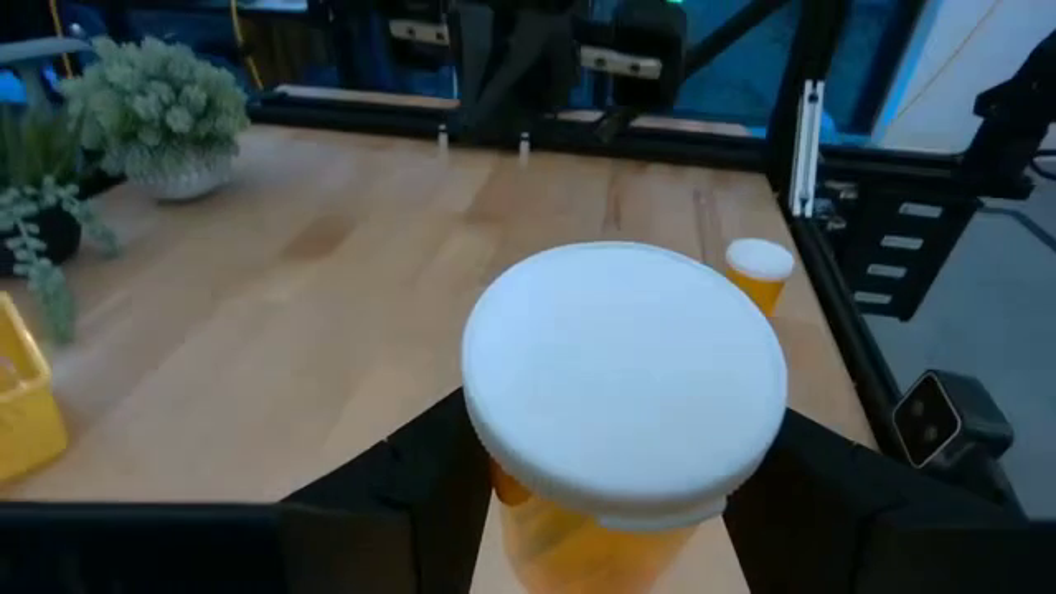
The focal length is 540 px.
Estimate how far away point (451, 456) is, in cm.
7.3
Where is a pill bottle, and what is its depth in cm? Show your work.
Location: (624, 372)
Edges: (472, 418), (781, 418)
Span in pixels = 781 - 472 = 309 px
Physical span ≈ 4.0 cm
Distance = focal length * physical span / span in pixels = 540 * 4.0 / 309 = 7.0 cm
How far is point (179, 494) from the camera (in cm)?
28.2
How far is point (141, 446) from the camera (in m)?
0.305
